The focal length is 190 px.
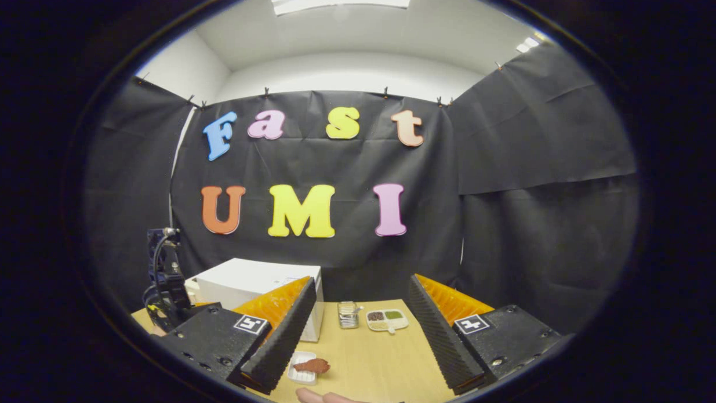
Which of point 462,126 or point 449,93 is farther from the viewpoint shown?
point 449,93

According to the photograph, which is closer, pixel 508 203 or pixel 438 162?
pixel 508 203

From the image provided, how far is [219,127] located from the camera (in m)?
0.874

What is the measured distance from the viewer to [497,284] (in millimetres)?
602

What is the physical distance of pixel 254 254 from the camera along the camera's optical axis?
0.860 m

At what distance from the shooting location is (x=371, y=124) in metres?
1.000

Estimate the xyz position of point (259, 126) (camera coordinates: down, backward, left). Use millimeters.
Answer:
(-518, -920, 590)

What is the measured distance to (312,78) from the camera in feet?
3.613

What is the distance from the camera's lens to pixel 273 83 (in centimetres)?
107.9

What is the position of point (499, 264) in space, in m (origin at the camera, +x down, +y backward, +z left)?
(0.325, -0.626, -0.654)

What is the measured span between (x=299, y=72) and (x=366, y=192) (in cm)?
130.2

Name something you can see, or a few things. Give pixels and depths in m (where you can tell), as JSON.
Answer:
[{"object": "wooden table", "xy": [372, 358]}, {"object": "small white tray", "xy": [301, 376]}, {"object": "white microwave oven", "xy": [255, 284], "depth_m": 0.460}]

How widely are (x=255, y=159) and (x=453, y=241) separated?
3.998 ft

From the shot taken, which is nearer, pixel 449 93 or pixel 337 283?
pixel 337 283

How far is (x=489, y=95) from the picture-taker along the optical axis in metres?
0.632

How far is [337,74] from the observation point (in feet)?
3.647

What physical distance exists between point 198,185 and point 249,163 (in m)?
0.382

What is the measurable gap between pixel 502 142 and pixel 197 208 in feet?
5.461
